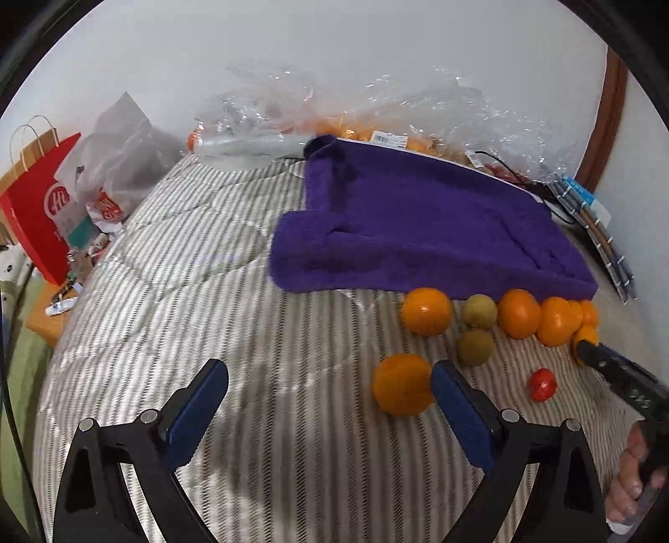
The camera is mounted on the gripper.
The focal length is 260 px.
Query: For this image, is the camera closer to the spot at pixel (413, 469) or not, when compared with the spot at pixel (363, 366)? Write 1 for yes and 0 for no.
Result: 1
Query: How far is the spot at pixel (447, 341) from the lone orange located at (402, 384)? A rough figure will do. Don't use digits.
Result: seven centimetres
Query: Estimate the distance between the camera and the lone orange located at (402, 384). A rough figure will do. Don't use digits.
Result: eleven centimetres
Query: i need the depth for the spot at pixel (420, 179)
A rough figure will do. Don't use digits.
Result: thirty centimetres
Query: depth from camera for the spot at pixel (234, 244)
A rough figure will do. Don't use digits.
Result: twenty centimetres
Query: Ranking the spot at pixel (216, 342) and the spot at pixel (228, 409) by distance from the camera, which comes out farther?
Result: the spot at pixel (216, 342)
Query: I want to know how far the spot at pixel (447, 341) is from the camera. A rough figure will do. Don't use digits.
Result: sixteen centimetres
